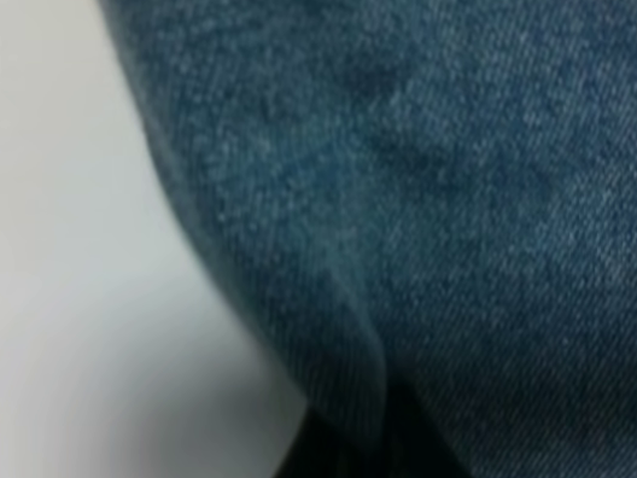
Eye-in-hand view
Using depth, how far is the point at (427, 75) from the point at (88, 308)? The distance separating the point at (427, 75) and the point at (88, 308) is roughly 6.1 cm.
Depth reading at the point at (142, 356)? The point at (142, 356) appears at a camera distance of 11.6 cm.
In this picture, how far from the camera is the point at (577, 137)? In camera coordinates, the point at (577, 137) has a depth of 10.7 cm.
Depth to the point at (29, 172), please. From the viewpoint of this photo, the point at (29, 172) is 10.4 cm away.
